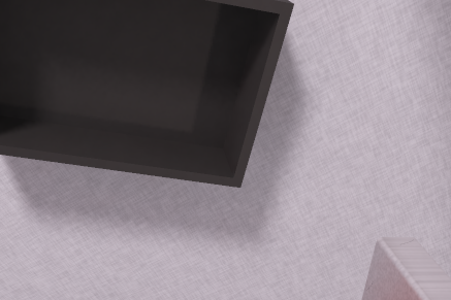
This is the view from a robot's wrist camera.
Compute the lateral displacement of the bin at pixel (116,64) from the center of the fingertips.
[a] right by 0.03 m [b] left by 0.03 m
b
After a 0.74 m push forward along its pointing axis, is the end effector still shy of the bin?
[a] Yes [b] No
b
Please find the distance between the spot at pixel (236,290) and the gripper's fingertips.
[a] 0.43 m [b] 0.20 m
a
